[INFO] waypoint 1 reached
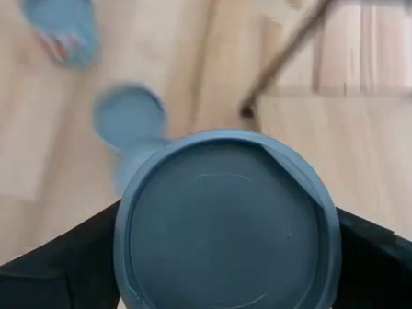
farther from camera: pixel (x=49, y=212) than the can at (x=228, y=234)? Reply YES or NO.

YES.

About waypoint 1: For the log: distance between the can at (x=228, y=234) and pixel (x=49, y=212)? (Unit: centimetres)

Approx. 24.2 centimetres.

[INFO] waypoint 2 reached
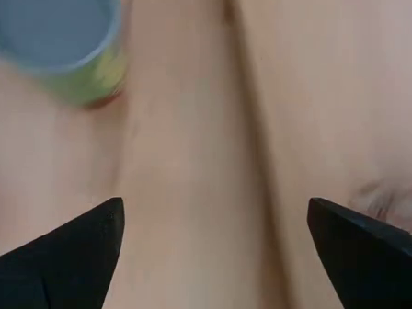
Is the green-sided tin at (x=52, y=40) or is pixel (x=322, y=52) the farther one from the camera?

Pixel (x=322, y=52).

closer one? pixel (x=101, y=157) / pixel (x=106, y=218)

Pixel (x=106, y=218).

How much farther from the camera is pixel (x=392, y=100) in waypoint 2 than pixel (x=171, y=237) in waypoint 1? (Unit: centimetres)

12.5 centimetres.

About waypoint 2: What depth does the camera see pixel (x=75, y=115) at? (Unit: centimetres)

Approx. 20.9 centimetres.

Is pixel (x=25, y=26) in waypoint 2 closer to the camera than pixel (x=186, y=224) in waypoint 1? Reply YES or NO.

NO.

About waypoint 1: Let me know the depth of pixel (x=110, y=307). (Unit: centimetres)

Approx. 8.2 centimetres.

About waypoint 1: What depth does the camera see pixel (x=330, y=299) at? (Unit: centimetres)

Approx. 8.0 centimetres.

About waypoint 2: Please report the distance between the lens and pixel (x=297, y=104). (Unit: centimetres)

Approx. 19.6 centimetres.

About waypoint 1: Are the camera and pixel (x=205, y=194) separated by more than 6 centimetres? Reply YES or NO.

YES.

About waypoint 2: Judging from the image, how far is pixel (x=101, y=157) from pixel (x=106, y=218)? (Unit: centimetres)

Approx. 13.3 centimetres.

